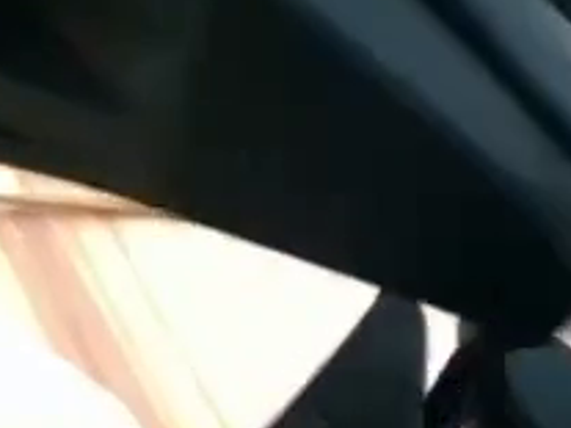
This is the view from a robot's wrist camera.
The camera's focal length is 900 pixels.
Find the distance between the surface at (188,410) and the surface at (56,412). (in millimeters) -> Best guess: 56 mm.
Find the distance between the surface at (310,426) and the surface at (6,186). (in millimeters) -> Best guess: 404 mm.
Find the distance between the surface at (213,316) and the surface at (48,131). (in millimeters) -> Best guess: 363 mm.
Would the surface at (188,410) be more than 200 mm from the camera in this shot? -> Yes
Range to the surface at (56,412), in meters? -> 0.378 m or so.
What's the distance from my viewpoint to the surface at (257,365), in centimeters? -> The depth is 42.6 cm.
